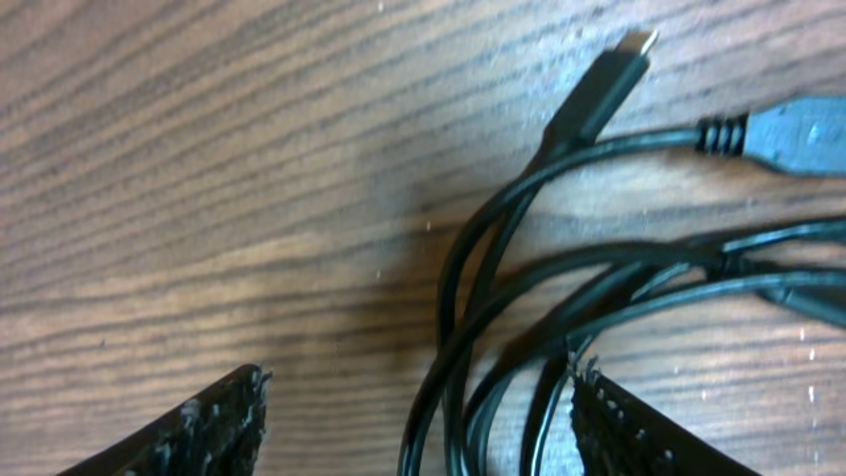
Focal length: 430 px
(1) Hooking the small plug at [610, 79] and towing it rightward across the picture would take it which way, toward the centre or away from the centre? Format: JSON
Solution: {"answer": "away from the centre"}
(2) Interpolating halfway from the blue-tinted connector at [793, 132] toward the small plug at [610, 79], is the new point to the right or left of where you started? Format: JSON
Solution: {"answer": "left"}
(3) To centre the blue-tinted connector at [793, 132] in the photo, should the blue-tinted connector at [793, 132] be slid left or right, as seen from the camera? Format: JSON
Solution: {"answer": "left"}
